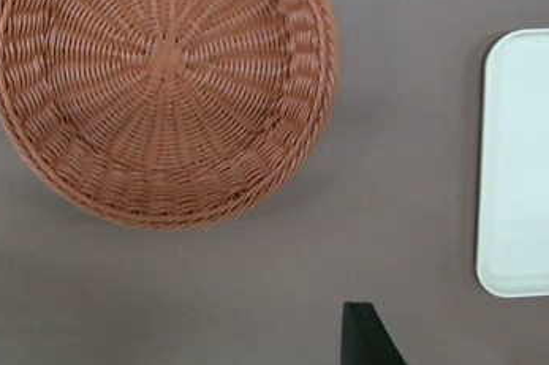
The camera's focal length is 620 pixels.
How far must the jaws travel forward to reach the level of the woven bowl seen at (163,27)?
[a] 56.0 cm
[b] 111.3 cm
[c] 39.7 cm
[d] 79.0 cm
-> c
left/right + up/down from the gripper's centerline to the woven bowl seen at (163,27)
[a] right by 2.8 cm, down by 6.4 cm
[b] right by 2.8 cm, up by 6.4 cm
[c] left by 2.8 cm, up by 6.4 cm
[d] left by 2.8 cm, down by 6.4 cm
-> c
